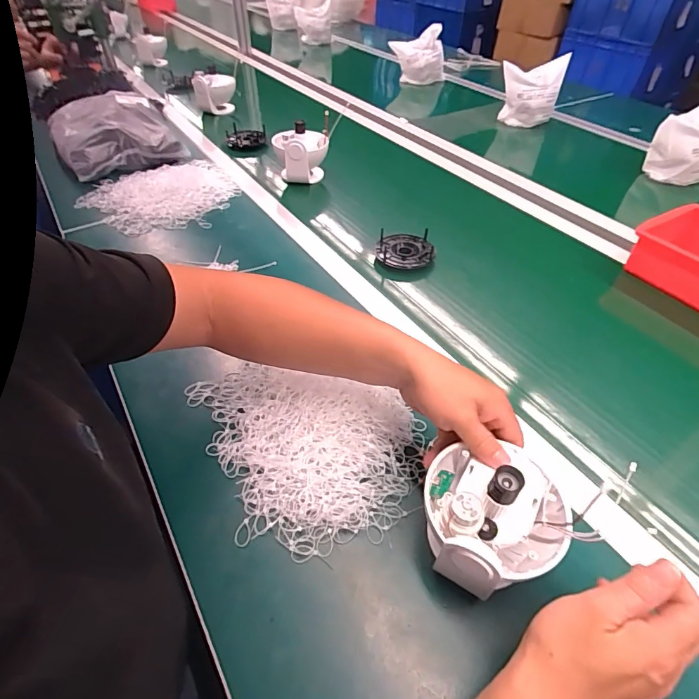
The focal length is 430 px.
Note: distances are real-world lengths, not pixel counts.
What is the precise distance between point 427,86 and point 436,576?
1563 millimetres

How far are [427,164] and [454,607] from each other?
95.3 cm

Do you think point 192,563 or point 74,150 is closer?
point 192,563

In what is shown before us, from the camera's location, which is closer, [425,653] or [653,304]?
[425,653]

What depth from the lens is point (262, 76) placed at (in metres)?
1.567

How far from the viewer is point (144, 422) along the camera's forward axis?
1.659 ft

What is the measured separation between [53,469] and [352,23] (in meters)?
2.619

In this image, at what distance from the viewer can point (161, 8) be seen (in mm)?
2106

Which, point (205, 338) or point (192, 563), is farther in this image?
point (205, 338)

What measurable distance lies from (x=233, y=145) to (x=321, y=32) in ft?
3.569

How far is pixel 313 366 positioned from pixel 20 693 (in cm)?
29.9

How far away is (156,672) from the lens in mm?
307

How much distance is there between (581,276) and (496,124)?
26.92 inches

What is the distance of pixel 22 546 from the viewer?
9.23 inches

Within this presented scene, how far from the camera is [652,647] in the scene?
0.265m

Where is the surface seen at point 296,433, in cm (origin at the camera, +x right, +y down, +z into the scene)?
(-5.6, 8.9, 45.7)

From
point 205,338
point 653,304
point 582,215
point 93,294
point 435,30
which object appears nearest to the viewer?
point 93,294

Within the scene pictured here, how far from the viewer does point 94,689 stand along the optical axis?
0.238 meters

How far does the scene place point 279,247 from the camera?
31.00 inches

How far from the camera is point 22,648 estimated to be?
0.683 feet

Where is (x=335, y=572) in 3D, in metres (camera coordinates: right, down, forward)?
(-0.013, 0.202, 0.391)

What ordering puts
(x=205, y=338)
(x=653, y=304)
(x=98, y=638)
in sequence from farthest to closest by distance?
(x=653, y=304) → (x=205, y=338) → (x=98, y=638)

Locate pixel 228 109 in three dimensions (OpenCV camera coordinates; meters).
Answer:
(-0.346, -0.689, 1.235)
